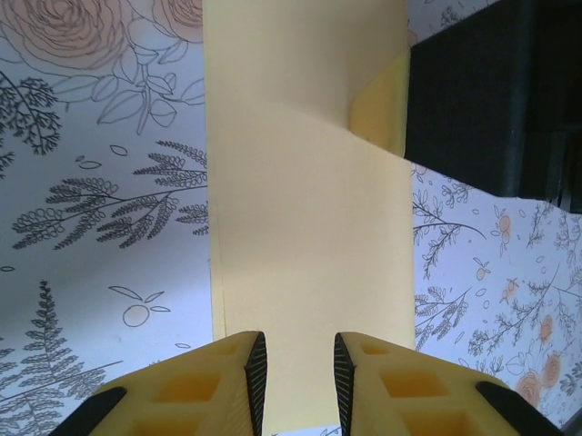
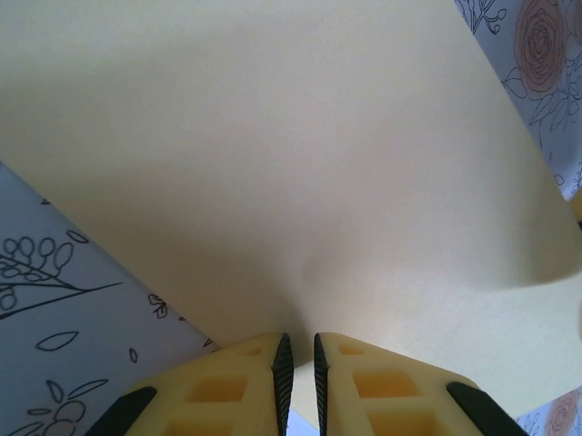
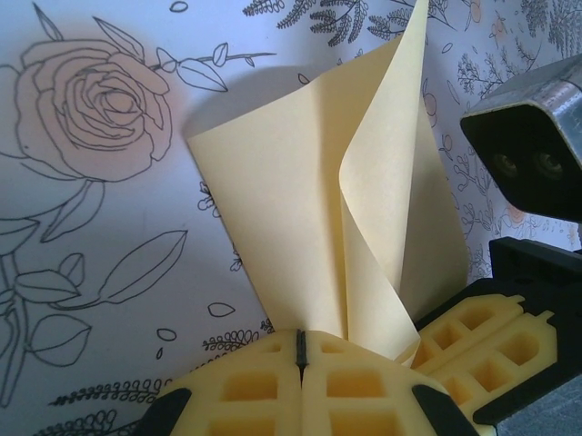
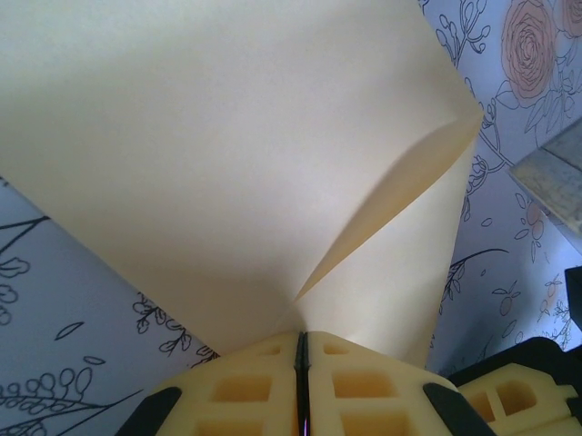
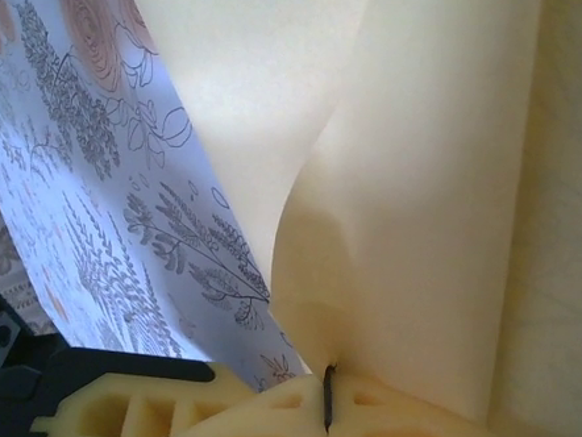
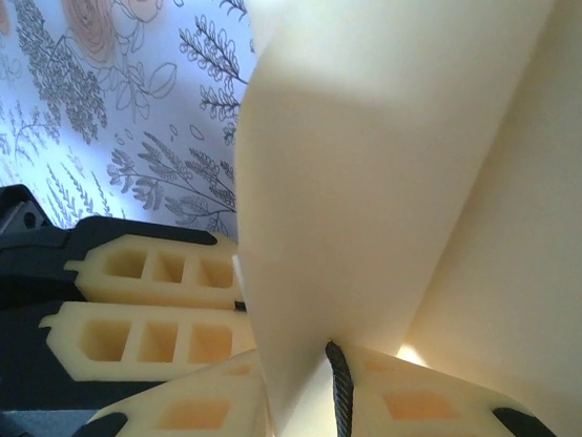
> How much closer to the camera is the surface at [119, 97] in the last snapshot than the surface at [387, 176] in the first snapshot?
29 millimeters
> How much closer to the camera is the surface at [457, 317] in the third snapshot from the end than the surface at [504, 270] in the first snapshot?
116 millimeters
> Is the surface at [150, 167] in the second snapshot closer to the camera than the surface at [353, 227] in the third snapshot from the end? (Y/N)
Y
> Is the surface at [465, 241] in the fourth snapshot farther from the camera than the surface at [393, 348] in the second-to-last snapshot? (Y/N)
Y
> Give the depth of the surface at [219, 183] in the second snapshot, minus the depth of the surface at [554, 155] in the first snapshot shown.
-22 millimeters
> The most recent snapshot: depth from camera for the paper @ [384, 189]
approximately 80 millimeters
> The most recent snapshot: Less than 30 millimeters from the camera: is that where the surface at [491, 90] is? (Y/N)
N
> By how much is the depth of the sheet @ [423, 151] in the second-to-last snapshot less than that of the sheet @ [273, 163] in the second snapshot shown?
24 millimeters
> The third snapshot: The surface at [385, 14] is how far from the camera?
approximately 122 millimeters
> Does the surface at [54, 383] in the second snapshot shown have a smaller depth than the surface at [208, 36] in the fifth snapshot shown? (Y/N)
Y
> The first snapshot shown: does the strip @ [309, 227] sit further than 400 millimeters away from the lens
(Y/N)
N
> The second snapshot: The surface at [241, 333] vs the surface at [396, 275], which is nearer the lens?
the surface at [241, 333]
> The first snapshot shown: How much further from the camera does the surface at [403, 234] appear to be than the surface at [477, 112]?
approximately 87 millimeters
